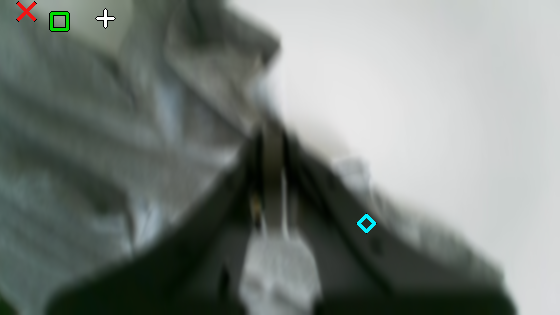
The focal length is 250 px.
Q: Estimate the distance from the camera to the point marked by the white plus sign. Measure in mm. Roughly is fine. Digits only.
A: 184
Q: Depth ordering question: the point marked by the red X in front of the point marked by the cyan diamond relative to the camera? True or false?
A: False.
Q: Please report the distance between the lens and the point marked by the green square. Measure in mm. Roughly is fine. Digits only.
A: 181
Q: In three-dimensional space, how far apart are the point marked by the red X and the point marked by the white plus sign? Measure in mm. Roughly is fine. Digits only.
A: 54
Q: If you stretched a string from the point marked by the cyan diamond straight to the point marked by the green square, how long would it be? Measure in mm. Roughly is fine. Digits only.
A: 248
